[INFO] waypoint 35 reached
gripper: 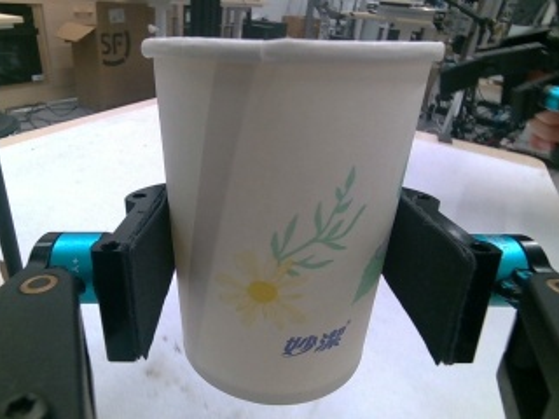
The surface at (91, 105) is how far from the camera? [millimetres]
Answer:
2448mm
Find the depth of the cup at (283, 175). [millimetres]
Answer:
61mm
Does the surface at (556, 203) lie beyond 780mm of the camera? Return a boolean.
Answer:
false
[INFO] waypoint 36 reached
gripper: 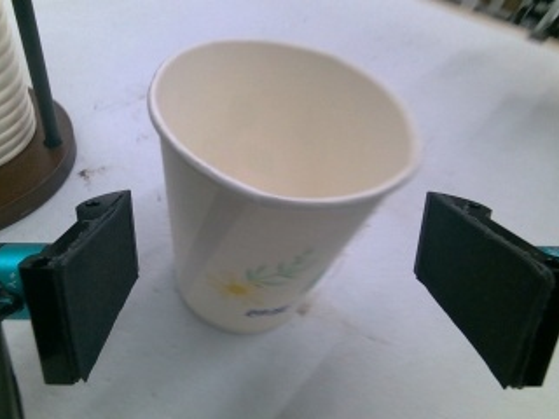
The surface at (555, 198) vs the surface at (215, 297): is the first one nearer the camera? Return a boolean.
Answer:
false
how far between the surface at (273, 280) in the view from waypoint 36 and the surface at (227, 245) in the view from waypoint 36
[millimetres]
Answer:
19mm
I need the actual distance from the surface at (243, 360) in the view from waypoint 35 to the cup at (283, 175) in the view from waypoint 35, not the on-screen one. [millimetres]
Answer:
44mm
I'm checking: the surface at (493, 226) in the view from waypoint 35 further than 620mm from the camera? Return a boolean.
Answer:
false
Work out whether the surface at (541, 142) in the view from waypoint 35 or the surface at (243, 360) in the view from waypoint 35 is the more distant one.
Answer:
the surface at (541, 142) in the view from waypoint 35
